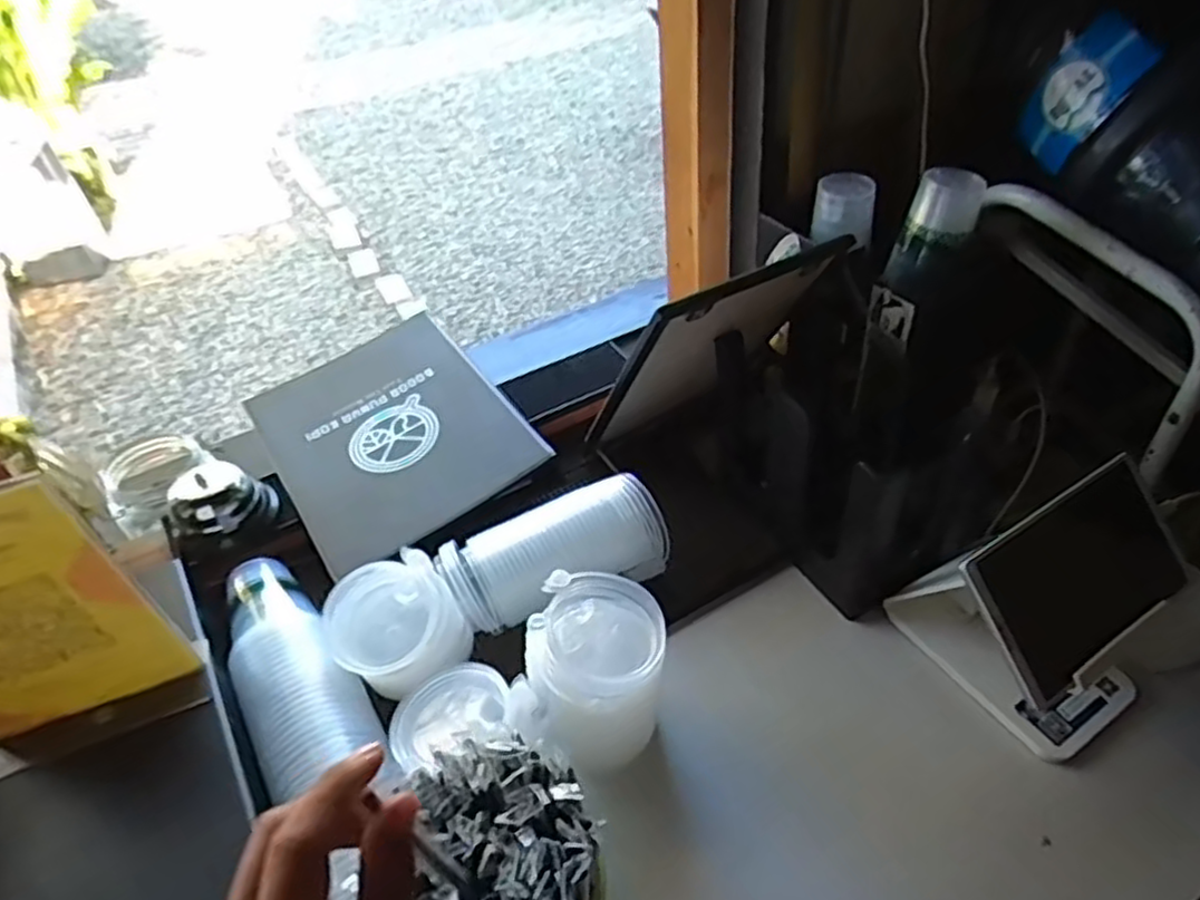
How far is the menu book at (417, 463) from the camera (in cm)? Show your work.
Edges: (290, 499), (502, 394)
Physical span ~ 25.2 cm
Span in the image = sqrt((502 - 290)**2 + (499 - 394)**2) = 237 px
Focal length ~ 760 px
Depth = focal length * physical span / span in the image = 760 * 25.2 / 237 = 80.8 cm
